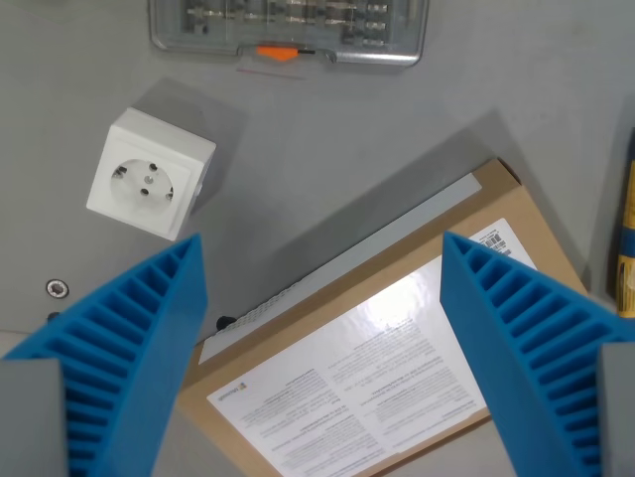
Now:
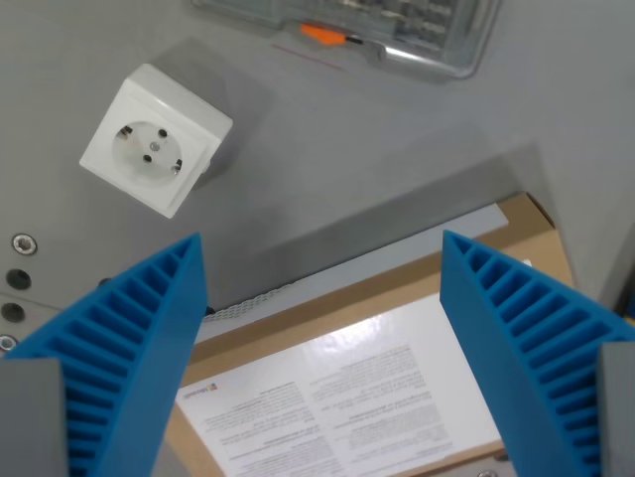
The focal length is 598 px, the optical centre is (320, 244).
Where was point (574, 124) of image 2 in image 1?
[527, 85]
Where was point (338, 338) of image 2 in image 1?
[345, 321]
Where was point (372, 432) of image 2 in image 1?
[396, 404]
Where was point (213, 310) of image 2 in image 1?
[234, 318]
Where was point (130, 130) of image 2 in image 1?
[124, 170]
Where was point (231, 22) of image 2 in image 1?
[196, 57]
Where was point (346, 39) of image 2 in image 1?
[299, 52]
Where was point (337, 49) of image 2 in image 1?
[296, 62]
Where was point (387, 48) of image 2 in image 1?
[337, 52]
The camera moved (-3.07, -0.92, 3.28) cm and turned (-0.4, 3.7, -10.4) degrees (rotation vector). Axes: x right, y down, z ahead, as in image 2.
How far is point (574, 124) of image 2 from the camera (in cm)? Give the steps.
In image 1: (527, 85)
Lens distortion: small
With the camera's turn undone = (527, 85) rotated by (0.4, -3.7, 10.4) degrees = (510, 120)
Parallax in x = 510 - 574 = -64 px
Pixels from centre = 510 - 320 = 190 px
Depth = (focal length * move right - pixels from centre * move ahead) / parallax = (598 * (-3.07) - 190 * 3.28) / (-64) = (-1835.86 - 623.2) / (-64) = -2459.06 / (-64) = 38.4 cm
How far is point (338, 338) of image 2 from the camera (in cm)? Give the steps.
In image 1: (345, 321)
Lens distortion: small
With the camera's turn undone = (345, 321) rotated by (0.4, -3.7, 10.4) degrees = (293, 317)
Parallax in x = 293 - 338 = -45 px
Pixels from centre = 293 - 320 = -27 px
Depth = (focal length * move right - pixels from centre * move ahead) / parallax = (598 * (-3.07) - (-27) * 3.28) / (-45) = (-1835.86 - (-88.56)) / (-45) = -1747.3 / (-45) = 38.8 cm
